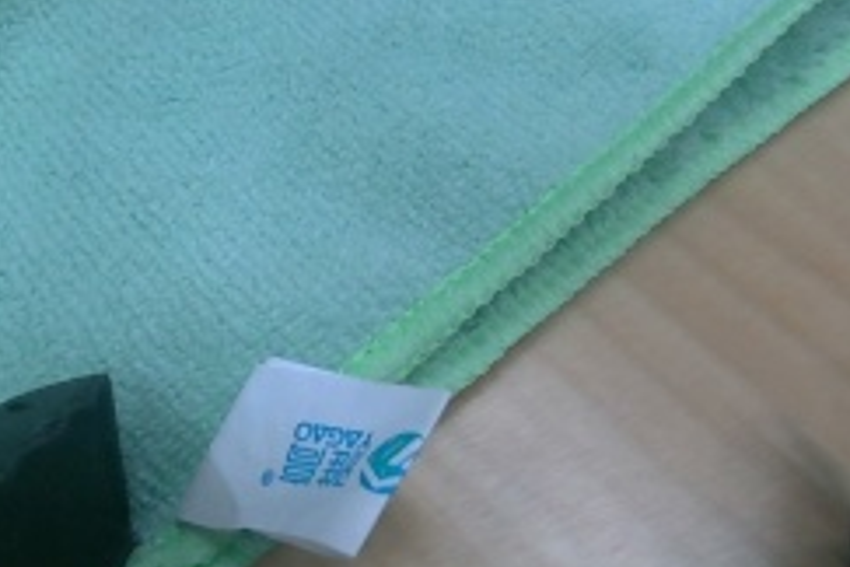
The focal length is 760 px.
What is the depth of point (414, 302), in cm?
10.8
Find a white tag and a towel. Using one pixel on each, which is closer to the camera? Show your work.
White tag: at (323, 435), depth ≈ 9.1 cm
Towel: at (141, 159), depth ≈ 12.0 cm
Comparison: 9.1 < 12.0
Answer: white tag
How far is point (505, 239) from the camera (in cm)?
11.1
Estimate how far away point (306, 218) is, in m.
0.12
